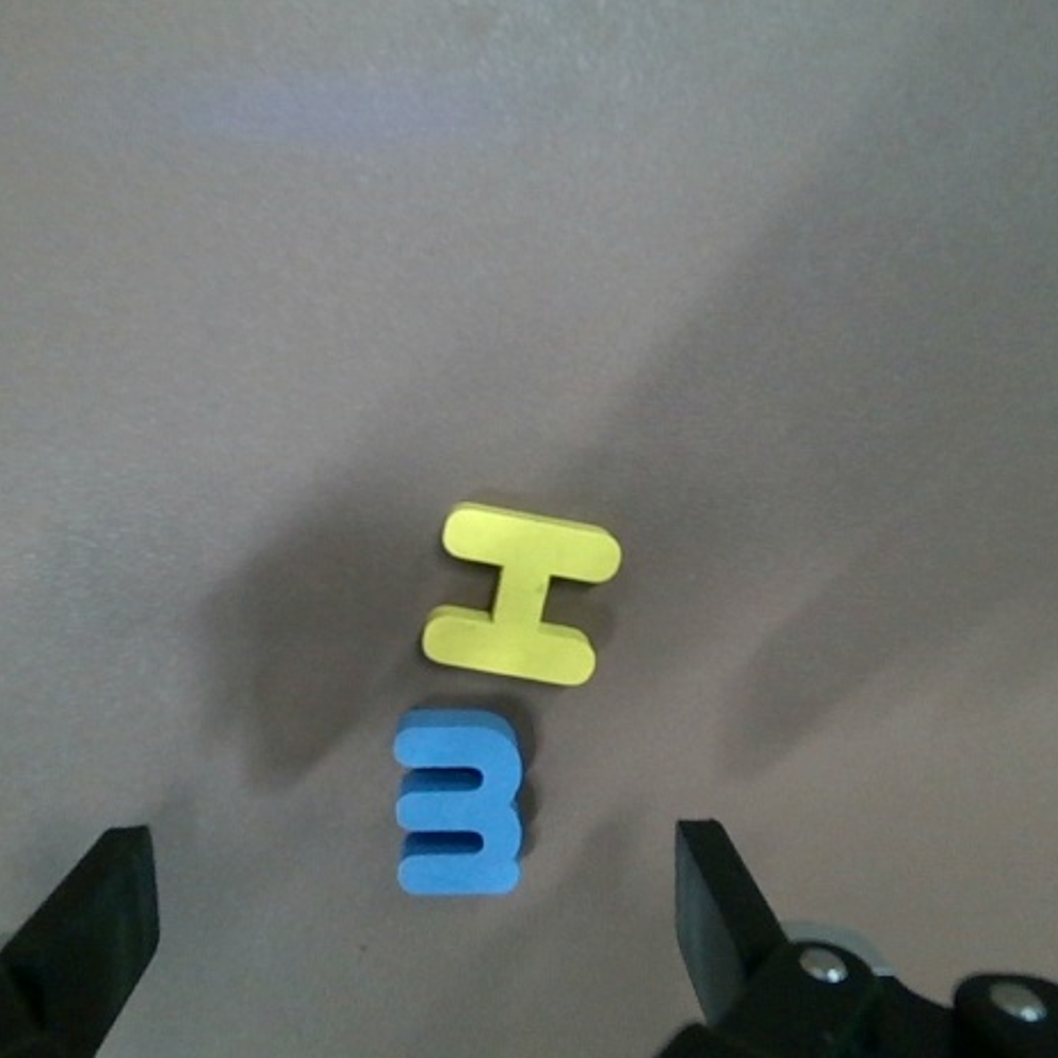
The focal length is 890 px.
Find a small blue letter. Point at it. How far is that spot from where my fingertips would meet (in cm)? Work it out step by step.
Where the fingertips would meet: at (416, 835), depth: about 16.4 cm
Small blue letter: at (457, 751), depth: about 16.7 cm
Forward = object depth - fingertip depth = 16.7 - 16.4 = 0.3 cm
Right of the fingertips: about 0.8 cm
Down from the fingertips: about -1.5 cm
Straight-line distance = sqrt(forward^2 + right^2 + down^2) = sqrt(0.3^2 + 0.8^2 + (-1.5)^2) = 1.7 cm
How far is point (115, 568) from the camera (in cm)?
16.6
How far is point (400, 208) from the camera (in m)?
0.151
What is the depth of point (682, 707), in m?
0.174
